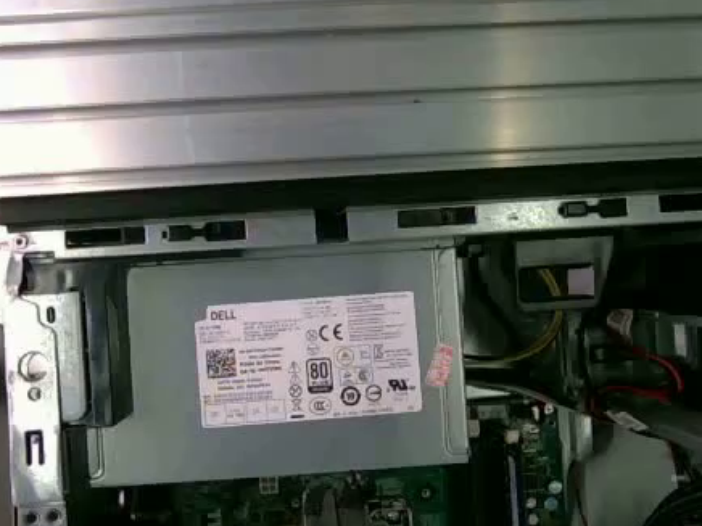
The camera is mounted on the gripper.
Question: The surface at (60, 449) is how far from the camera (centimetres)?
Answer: 20.0 centimetres, roughly.

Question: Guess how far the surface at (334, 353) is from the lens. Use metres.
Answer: Somewhere near 0.224 metres.

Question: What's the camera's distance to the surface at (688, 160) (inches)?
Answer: Estimated at 9.2 inches.

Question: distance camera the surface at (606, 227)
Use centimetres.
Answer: About 22.9 centimetres.

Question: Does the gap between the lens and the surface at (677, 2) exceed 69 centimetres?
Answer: no

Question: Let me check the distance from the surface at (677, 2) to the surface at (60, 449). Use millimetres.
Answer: I'd say 428 millimetres.

